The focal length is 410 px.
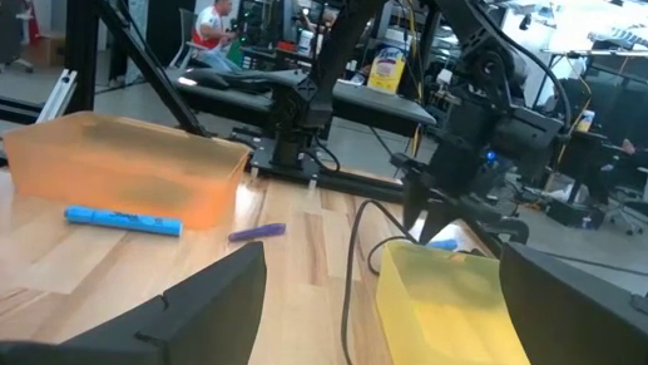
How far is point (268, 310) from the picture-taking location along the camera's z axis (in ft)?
1.287

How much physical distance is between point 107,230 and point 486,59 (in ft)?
1.601

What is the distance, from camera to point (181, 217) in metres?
0.521

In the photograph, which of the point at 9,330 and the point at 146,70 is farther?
the point at 146,70

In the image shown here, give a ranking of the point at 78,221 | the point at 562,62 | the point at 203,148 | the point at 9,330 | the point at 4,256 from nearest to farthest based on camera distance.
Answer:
the point at 9,330 < the point at 4,256 < the point at 78,221 < the point at 203,148 < the point at 562,62

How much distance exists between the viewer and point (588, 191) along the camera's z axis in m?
4.383

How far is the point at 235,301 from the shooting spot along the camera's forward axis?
81 mm

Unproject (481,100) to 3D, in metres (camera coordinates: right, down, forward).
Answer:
(0.200, -0.103, 0.503)

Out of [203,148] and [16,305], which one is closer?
[16,305]

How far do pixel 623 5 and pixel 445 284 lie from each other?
18.317 ft

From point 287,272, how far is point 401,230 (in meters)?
0.208

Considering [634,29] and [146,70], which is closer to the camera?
[146,70]

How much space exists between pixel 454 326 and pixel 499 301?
0.268 ft

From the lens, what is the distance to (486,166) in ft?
1.647

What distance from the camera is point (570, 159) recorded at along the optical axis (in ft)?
14.364

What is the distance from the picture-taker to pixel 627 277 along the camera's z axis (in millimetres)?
3127

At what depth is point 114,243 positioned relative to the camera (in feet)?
1.433

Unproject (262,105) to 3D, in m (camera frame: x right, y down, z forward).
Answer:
(-0.158, -0.198, 1.070)

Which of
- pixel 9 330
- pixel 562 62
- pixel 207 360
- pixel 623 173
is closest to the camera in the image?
pixel 207 360

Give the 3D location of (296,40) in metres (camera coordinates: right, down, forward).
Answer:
(-0.262, -1.380, 4.001)

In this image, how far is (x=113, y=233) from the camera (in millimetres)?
454

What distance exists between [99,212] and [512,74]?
50.3 centimetres

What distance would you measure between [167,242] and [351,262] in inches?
8.73
